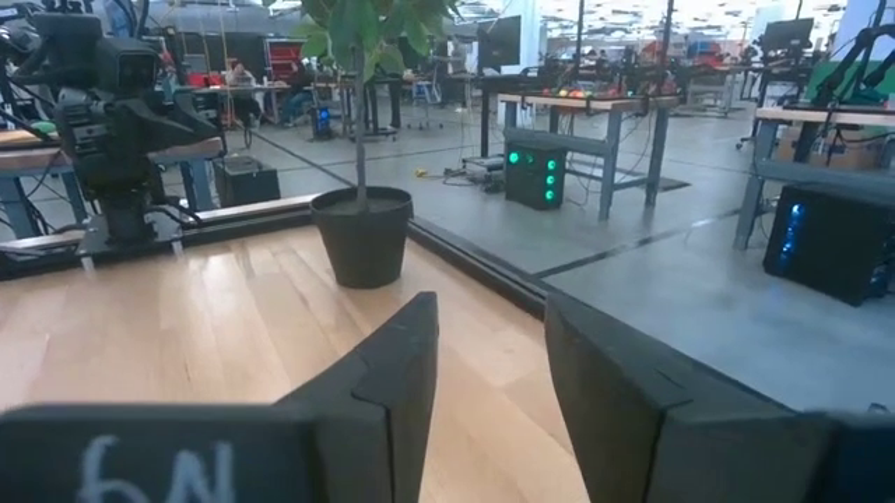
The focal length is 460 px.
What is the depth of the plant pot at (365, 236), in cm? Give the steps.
Actual size ≈ 9.4 cm
Opposite edges: (322, 238), (404, 238)
Size in pixels = 404 - 322 = 82 px
Distance = focal length × actual size / size in pixels = 460 × 9.4 / 82 = 52.7 cm
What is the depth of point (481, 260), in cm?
55.7
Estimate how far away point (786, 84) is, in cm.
385.8
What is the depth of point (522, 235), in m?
3.00
